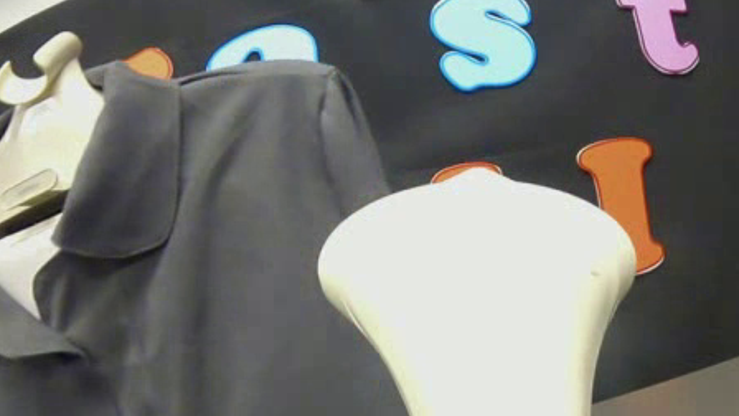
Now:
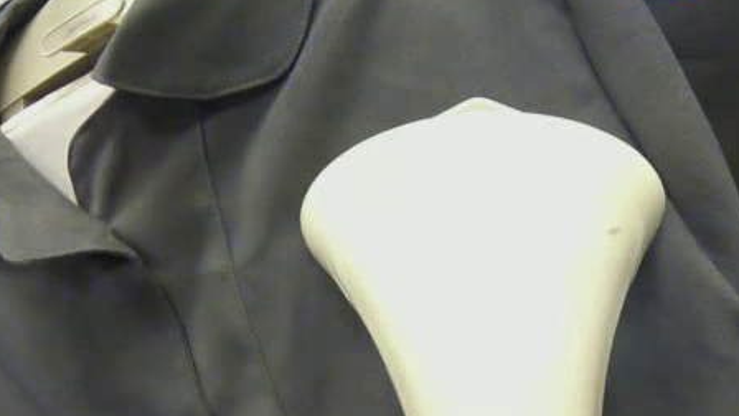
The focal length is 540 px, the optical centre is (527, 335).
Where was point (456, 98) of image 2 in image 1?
[264, 252]
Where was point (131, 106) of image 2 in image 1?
[73, 260]
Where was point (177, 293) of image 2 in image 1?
[110, 378]
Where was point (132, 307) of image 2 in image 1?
[82, 388]
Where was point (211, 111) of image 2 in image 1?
[124, 264]
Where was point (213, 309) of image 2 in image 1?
[134, 387]
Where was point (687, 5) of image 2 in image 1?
[513, 98]
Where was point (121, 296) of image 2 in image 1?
[74, 381]
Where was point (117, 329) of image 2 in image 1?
[74, 401]
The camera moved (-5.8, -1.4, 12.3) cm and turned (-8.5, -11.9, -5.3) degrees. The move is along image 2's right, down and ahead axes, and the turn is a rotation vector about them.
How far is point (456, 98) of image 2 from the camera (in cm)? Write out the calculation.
In image 1: (264, 252)
Lens distortion: too large to triangulate
Depth by eye ≈ 16.9 cm
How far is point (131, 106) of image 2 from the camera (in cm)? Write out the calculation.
In image 1: (73, 260)
Lens distortion: too large to triangulate
Depth by eye ≈ 13.8 cm
